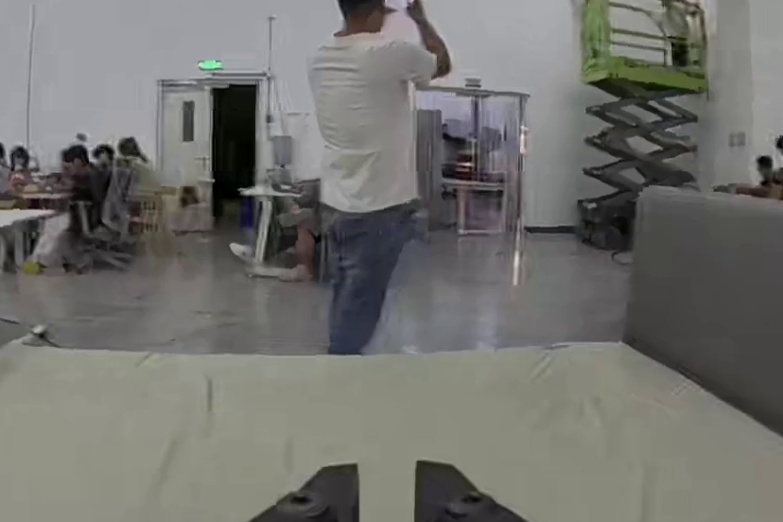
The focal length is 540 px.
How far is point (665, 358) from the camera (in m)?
1.379
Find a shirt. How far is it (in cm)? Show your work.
Location: (360, 78)
Edge pixels: (372, 34), (372, 211)
Span in the image = 211 - 34 = 177 px
True span ≈ 60.5 cm
Distance from the camera = focal length · true span / span in the image = 540 · 60.5 / 177 = 184.6 cm
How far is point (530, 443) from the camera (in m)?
1.012
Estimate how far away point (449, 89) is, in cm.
727.7
